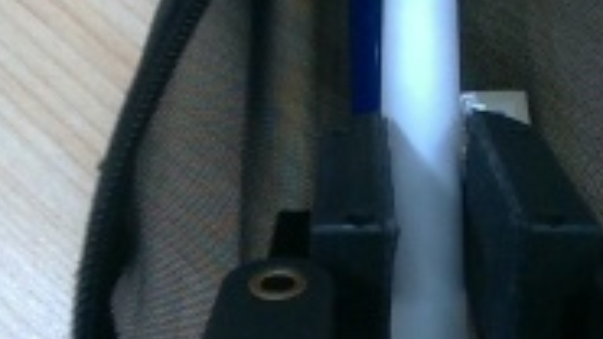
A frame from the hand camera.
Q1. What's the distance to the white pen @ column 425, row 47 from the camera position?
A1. I'd say 9.6 centimetres.

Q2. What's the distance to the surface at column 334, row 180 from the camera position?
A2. I'd say 8.6 centimetres.

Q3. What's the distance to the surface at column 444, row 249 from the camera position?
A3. I'd say 9.3 centimetres.

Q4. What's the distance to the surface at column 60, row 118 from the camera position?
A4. I'd say 17.2 centimetres.

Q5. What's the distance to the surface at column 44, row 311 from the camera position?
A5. I'd say 15.8 centimetres.

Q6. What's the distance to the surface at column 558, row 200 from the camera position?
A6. I'd say 7.7 centimetres.

